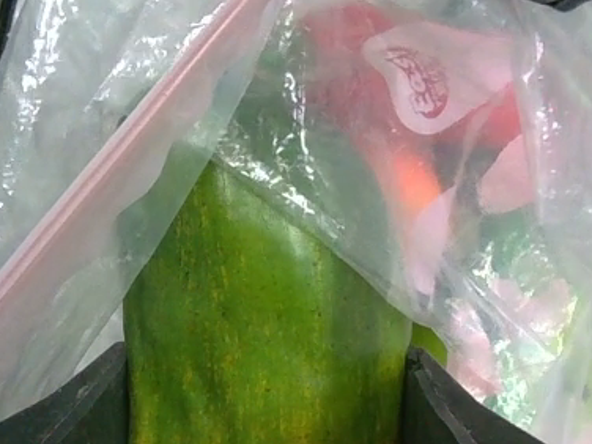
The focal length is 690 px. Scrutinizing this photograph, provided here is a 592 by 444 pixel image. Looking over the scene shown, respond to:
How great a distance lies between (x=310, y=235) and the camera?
115 mm

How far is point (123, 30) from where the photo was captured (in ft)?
0.82

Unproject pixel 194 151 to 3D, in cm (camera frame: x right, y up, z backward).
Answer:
(-1.7, 1.1, -11.3)

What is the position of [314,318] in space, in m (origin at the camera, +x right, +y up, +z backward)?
(0.003, -0.016, -0.115)

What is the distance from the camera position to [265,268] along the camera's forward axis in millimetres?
112

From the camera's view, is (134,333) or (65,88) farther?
(65,88)

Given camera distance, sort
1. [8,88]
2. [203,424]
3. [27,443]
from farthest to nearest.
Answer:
1. [8,88]
2. [203,424]
3. [27,443]

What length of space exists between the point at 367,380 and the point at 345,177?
0.04m

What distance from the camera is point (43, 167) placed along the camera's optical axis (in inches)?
9.75

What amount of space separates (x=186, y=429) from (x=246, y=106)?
56 millimetres

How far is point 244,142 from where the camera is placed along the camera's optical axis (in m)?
0.11

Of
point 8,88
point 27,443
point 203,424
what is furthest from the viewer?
point 8,88

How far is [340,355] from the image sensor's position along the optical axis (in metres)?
0.12

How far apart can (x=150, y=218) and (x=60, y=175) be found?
14.8 cm

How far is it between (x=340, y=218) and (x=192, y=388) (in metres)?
0.04

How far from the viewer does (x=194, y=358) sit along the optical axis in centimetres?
11.4

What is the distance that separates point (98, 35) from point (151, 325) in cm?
16.2

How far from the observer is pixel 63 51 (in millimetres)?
248

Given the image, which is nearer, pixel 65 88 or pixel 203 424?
pixel 203 424

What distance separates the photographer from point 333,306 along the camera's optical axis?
0.12 meters

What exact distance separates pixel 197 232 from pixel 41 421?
0.123 ft

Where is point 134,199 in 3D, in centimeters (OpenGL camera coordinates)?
(-2.7, 0.4, -11.7)

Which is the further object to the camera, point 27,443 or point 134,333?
point 134,333
